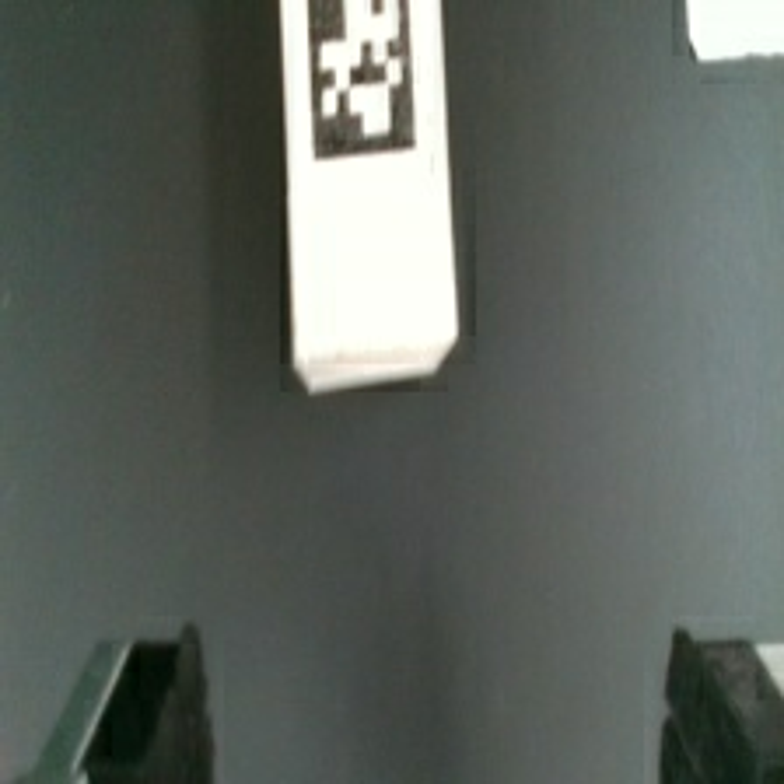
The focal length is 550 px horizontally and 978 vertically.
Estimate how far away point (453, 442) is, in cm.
13.2
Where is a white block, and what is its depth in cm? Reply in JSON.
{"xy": [372, 264], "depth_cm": 10.2}
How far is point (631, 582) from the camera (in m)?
0.132
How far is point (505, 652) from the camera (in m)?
0.129
